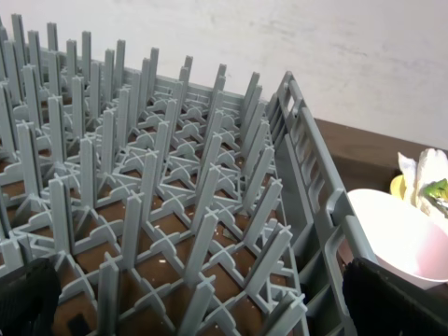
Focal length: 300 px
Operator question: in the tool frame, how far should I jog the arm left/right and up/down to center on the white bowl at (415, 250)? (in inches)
9.4 in right / 6.0 in down.
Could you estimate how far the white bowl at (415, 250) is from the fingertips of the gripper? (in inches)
13.3 in.
